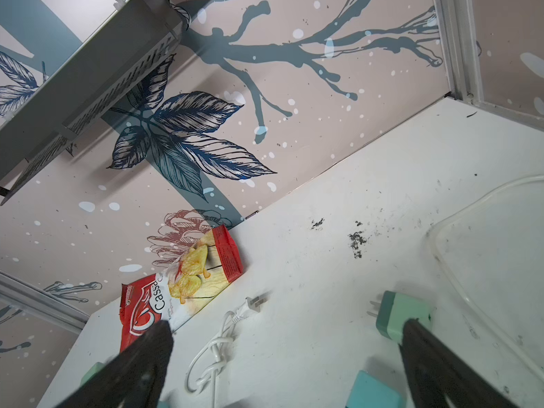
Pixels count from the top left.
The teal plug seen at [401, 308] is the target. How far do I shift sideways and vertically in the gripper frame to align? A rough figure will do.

120 millimeters to the right, then 115 millimeters down

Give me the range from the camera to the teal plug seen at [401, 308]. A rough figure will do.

239 millimeters

